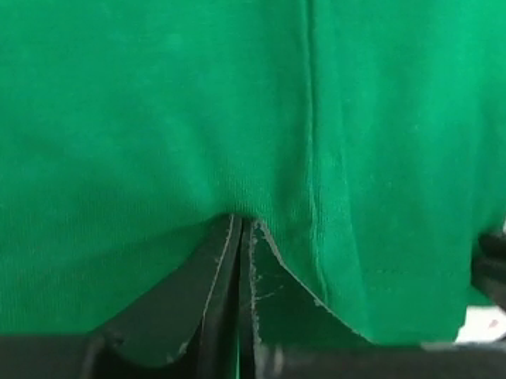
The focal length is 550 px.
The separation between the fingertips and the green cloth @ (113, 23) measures 6 centimetres.
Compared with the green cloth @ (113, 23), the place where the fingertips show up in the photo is lower.
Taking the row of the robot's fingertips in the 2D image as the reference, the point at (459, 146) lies above it.
